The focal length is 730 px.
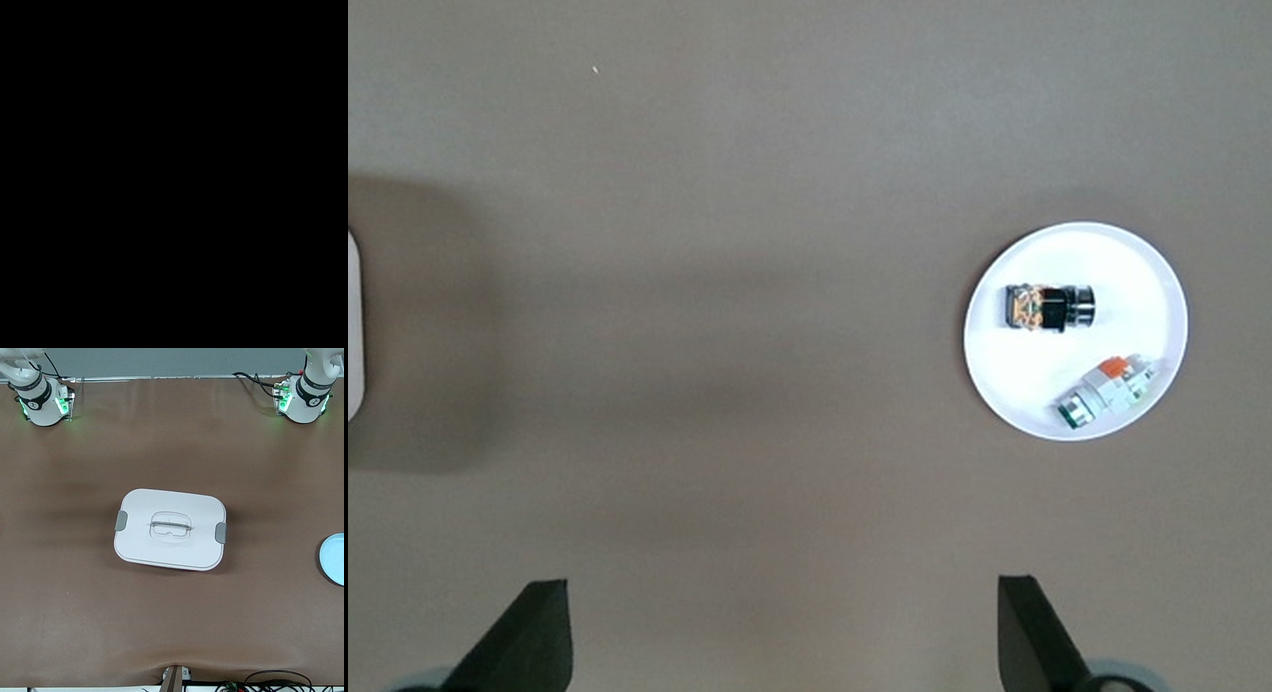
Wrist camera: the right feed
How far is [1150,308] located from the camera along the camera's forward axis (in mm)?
597

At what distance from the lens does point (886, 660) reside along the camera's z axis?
2.256 ft

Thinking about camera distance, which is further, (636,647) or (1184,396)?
(636,647)

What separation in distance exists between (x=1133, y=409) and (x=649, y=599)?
46.5 cm

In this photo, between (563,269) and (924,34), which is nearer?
(924,34)

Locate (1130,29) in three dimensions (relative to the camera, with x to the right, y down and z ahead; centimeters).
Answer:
(25.1, -24.9, 55.3)

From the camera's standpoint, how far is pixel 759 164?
1.928 feet

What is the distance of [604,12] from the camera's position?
565 mm

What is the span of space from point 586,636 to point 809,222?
1.444ft

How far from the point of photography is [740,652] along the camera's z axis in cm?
69.1

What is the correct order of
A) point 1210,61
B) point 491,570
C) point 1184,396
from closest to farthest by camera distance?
point 1210,61, point 1184,396, point 491,570

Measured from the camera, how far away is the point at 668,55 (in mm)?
571

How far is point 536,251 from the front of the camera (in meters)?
0.611

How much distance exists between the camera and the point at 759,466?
647 mm

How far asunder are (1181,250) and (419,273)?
63.8 centimetres

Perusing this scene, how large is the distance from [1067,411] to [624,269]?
389 millimetres

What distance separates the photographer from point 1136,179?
1.898 feet

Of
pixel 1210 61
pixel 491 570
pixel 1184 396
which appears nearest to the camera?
pixel 1210 61

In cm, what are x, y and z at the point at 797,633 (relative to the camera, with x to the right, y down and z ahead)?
(-1.1, 26.8, 68.4)

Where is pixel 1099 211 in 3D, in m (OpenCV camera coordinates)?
(0.238, -0.111, 0.586)

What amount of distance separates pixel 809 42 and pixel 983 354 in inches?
11.47

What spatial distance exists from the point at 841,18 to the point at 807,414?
32.5 centimetres

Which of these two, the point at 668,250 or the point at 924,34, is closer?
the point at 924,34
